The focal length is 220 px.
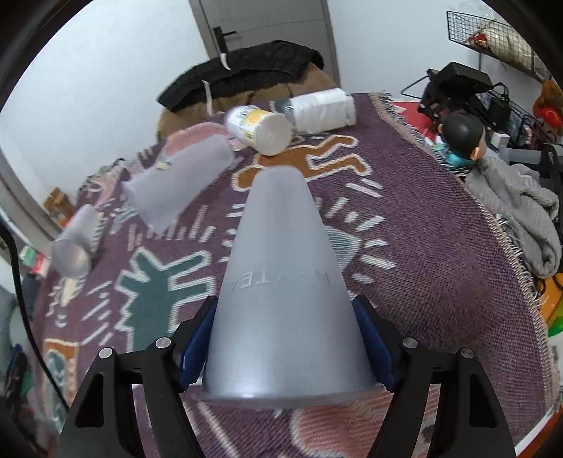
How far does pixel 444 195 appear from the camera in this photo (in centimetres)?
18.7

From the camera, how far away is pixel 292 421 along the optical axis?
110 mm

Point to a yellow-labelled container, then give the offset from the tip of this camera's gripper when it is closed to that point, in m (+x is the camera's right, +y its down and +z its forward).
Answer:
(259,129), offset (-0.034, -0.183, 0.123)

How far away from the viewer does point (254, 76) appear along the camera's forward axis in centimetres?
45.1

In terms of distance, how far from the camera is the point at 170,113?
0.485m

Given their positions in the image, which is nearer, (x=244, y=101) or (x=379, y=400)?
(x=379, y=400)

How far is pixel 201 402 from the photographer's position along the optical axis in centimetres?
12.8

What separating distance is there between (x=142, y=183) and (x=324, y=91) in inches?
11.06

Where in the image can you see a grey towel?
[517, 204]

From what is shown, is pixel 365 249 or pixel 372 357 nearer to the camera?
pixel 372 357

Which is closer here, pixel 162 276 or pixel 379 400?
pixel 379 400

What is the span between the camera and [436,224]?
6.84 inches

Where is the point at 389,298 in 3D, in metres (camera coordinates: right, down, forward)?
(0.080, 0.042, 0.148)

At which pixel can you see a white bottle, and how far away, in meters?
(322, 109), 0.266 meters

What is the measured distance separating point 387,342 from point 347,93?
323 mm

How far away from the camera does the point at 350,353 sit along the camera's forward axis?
0.068 metres

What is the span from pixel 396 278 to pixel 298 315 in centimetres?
11.8

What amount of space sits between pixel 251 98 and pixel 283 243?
573 mm

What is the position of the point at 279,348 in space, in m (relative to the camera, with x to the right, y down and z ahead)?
(-0.002, 0.035, 0.065)

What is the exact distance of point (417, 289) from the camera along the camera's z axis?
5.72 inches
